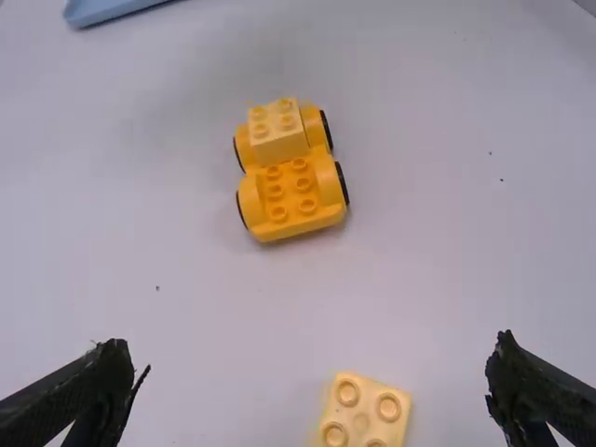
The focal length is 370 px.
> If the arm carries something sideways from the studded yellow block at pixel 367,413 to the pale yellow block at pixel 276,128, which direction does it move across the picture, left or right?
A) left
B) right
A
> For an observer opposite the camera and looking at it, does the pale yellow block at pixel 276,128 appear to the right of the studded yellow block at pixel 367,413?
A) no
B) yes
B
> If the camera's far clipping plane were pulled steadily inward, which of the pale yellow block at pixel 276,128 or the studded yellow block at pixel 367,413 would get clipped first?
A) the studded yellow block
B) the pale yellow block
B
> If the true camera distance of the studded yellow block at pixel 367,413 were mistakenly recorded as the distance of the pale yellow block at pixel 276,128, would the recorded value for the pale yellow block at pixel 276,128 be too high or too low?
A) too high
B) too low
B
